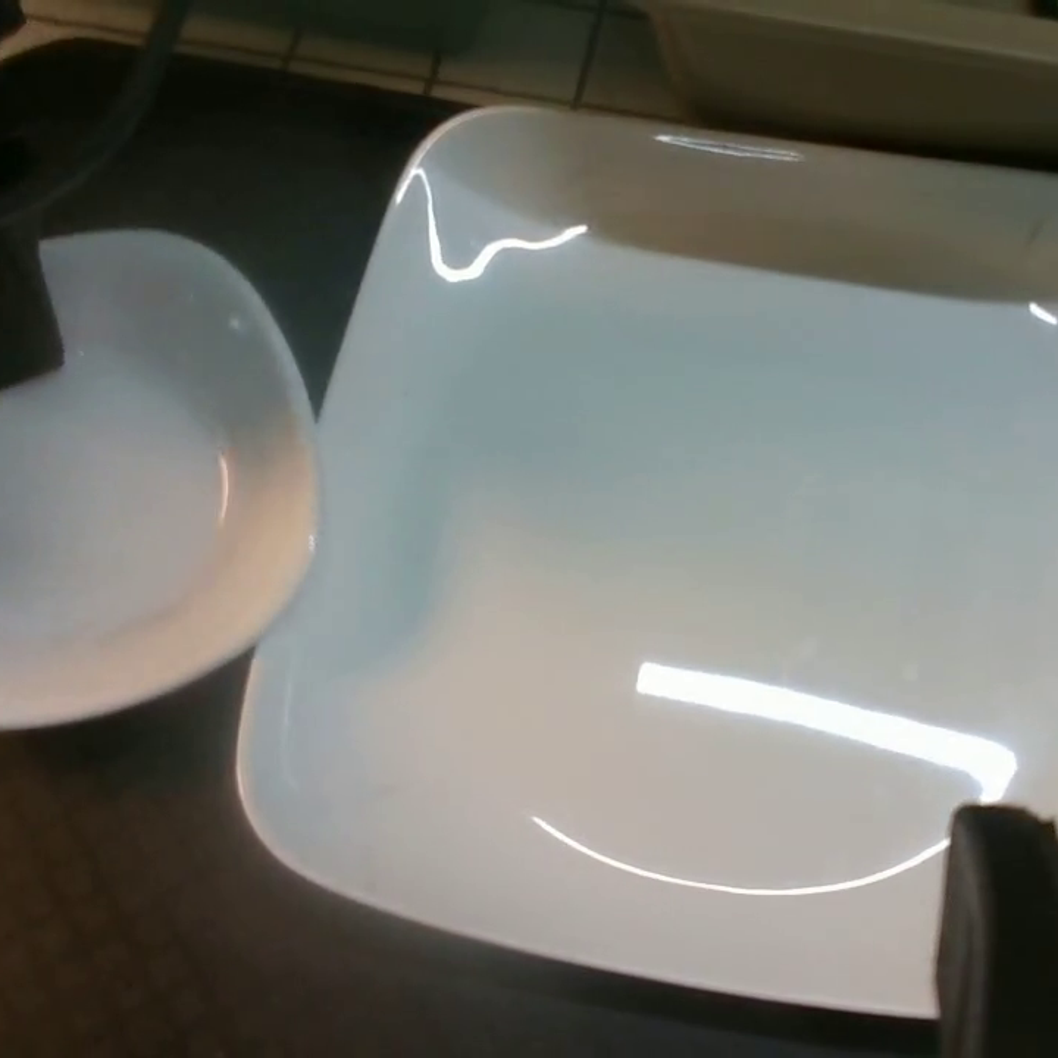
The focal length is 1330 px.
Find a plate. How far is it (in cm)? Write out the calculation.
Location: (764, 585)
Edges: (702, 987), (814, 147)
Size in pixels = √((814 − 702)² + (987 − 147)²) = 847 px
Real size ≈ 23.4 cm
Distance = focal length × real size / size in pixels = 1330 × 23.4 / 847 = 36.7 cm
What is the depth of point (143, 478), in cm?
36.1
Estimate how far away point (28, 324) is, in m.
0.324
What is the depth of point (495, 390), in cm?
38.3
